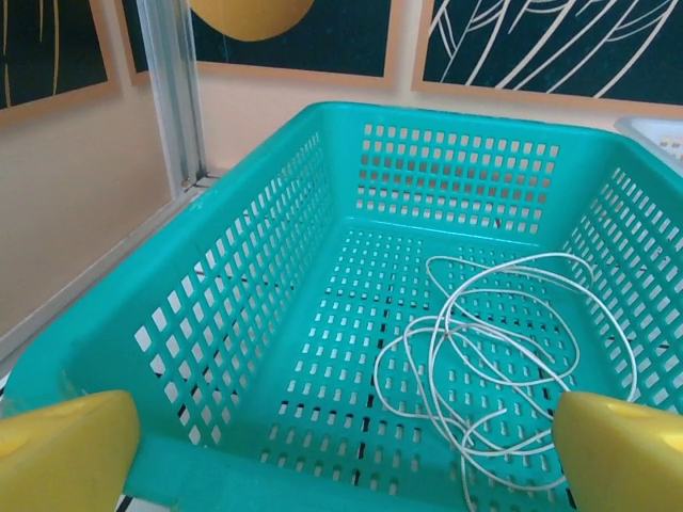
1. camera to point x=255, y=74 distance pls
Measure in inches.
18.9in.
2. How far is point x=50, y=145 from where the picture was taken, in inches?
13.5in.
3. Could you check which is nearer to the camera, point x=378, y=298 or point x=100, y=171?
Point x=378, y=298.
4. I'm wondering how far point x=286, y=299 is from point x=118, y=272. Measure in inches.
5.4in.
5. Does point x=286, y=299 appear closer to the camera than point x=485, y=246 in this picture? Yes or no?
Yes.
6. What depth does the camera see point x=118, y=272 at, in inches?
5.8in.
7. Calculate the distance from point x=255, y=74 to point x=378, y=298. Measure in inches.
12.6in.
